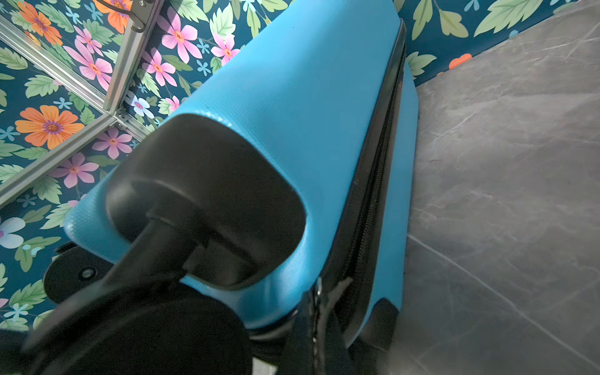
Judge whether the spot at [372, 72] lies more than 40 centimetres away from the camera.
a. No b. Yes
a
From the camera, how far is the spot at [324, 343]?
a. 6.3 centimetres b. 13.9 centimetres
a
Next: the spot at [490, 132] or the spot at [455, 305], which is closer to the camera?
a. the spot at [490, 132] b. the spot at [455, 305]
b
